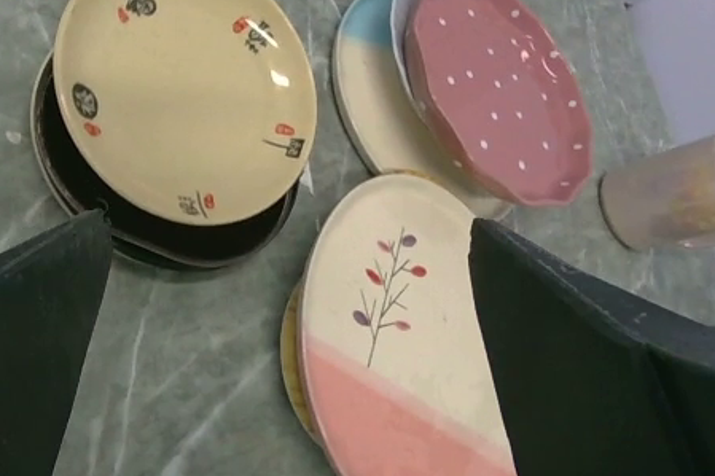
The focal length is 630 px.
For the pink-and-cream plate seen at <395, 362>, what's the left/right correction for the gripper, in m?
right: 0.052m
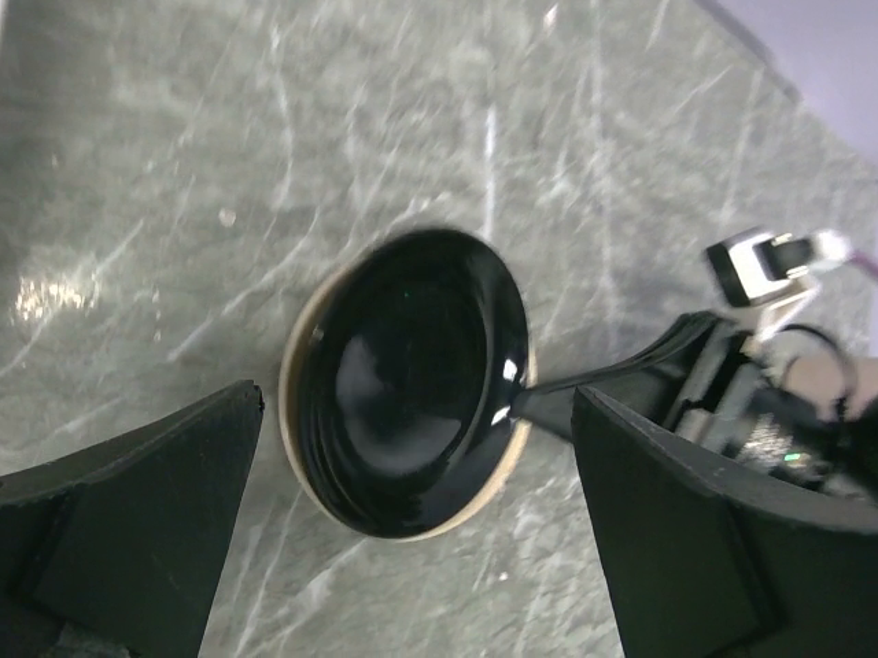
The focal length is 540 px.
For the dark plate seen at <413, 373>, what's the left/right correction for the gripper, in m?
left: 0.007m
